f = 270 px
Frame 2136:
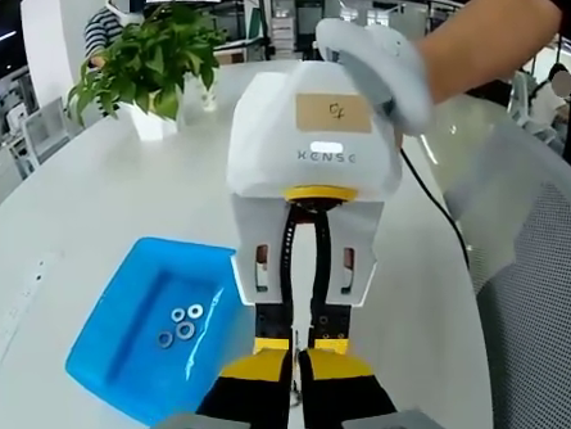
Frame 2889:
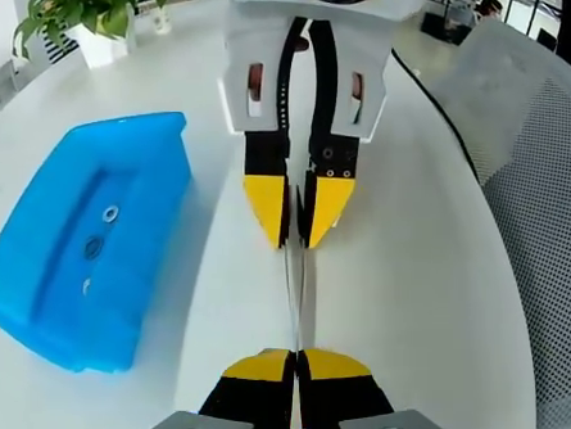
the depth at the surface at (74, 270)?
About 0.148 metres
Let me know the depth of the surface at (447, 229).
About 0.173 metres
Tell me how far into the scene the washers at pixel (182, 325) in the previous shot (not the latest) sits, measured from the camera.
About 0.234 metres
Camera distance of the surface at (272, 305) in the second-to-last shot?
About 0.149 metres
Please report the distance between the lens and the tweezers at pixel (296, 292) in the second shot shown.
About 0.147 metres
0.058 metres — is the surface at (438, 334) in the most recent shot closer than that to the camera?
No
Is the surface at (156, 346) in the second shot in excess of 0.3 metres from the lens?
No
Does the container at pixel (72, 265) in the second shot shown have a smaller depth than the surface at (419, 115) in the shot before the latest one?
No
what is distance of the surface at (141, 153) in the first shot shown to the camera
About 0.569 metres
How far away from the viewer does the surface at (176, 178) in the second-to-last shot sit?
About 0.458 metres
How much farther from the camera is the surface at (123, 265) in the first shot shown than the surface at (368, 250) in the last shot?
0.072 metres
